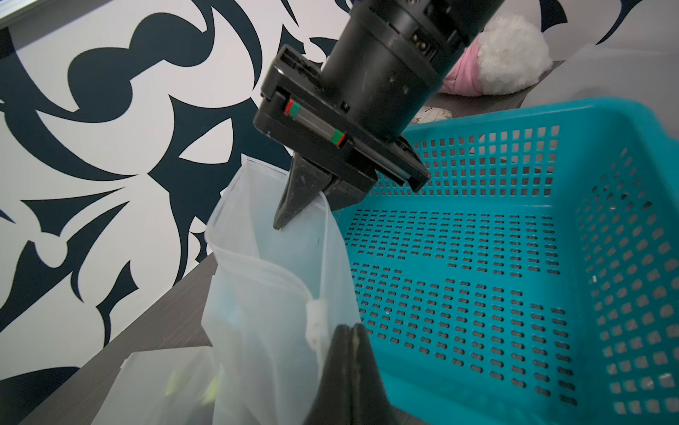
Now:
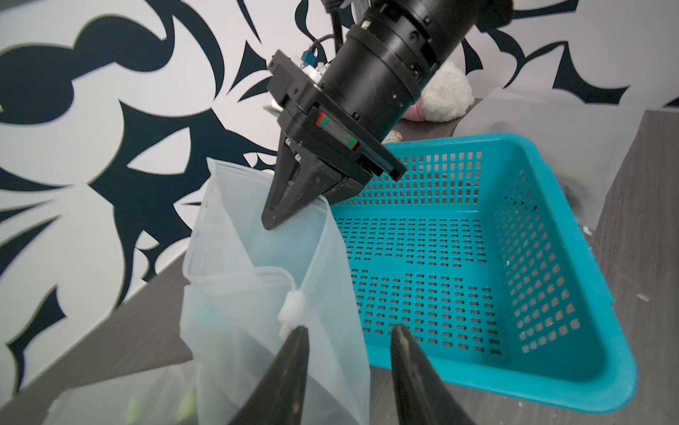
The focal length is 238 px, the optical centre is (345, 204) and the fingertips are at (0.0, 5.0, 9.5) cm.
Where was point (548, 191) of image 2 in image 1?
[672, 179]
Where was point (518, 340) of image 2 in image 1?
[608, 393]
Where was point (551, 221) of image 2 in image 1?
[676, 226]
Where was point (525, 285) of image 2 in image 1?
[624, 316]
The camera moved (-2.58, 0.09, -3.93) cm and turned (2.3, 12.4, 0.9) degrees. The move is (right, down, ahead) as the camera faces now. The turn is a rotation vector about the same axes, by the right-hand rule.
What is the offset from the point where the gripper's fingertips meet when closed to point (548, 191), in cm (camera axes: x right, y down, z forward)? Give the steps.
In image 1: (672, 179)
Lens distortion: small
With the camera's turn undone = (672, 179) rotated by (-2.3, -12.4, -0.9) degrees = (555, 189)
Shift in x = 555 - 548 = 7 px, too small to triangulate
Estimated depth ≈ 22.7 cm
Right of the camera = (x - centre x) * depth / focal length = (548 - 345) * 22.7 / 238 = 19.4 cm
Down from the camera = (y - centre y) * depth / focal length = (191 - 204) * 22.7 / 238 = -1.2 cm
From the fingertips = (right, down, depth) - fingertips = (19.4, -1.2, 22.7) - (0.0, 5.0, 9.5) = (19.4, -6.2, 13.2) cm
Is that point where the fingertips would close? no
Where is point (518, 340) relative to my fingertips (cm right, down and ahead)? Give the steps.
In image 1: (608, 393)
Lens distortion: small
With the camera's turn undone = (608, 393) rotated by (-2.3, -12.4, -0.9) degrees = (522, 369)
Shift in y = 369 - 340 = 29 px
Pixels from centre = 369 - 204 = 165 px
Depth = (focal length * move down - pixels from centre * move ahead) / shift = (238 * 0.09 - 165 * (-3.93)) / 29 = (21.42 - (-648.45)) / 29 = 669.87 / 29 = 23.1 cm
Right of the camera ≈ 16.8 cm
Down from the camera ≈ 12.4 cm
From the fingertips = (right, down, depth) - fingertips = (16.8, 12.4, 23.1) - (0.0, 5.0, 9.5) = (16.8, 7.4, 13.6) cm
Is that point where the fingertips would close? no
